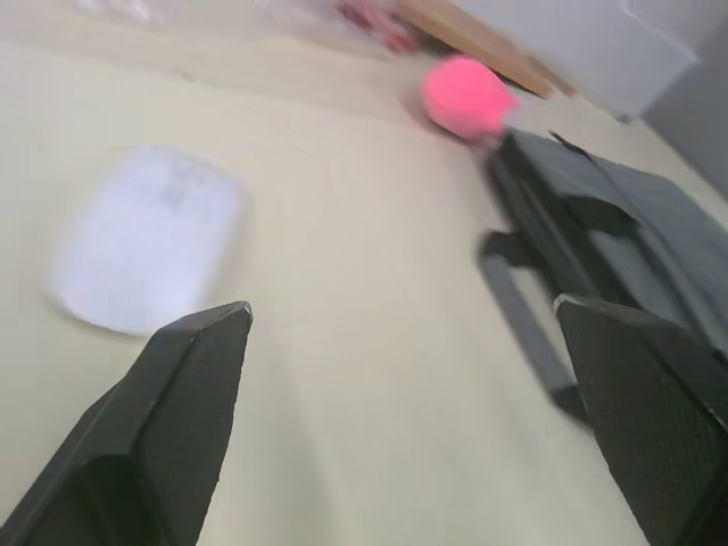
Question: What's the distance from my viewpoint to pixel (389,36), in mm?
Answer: roughly 473 mm

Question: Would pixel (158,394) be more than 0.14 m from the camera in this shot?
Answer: no

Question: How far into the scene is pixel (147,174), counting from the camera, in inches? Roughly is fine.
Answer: roughly 9 in

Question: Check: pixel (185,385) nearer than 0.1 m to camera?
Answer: yes

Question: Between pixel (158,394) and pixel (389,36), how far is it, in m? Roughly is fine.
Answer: roughly 0.49 m

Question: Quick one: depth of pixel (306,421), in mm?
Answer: roughly 177 mm

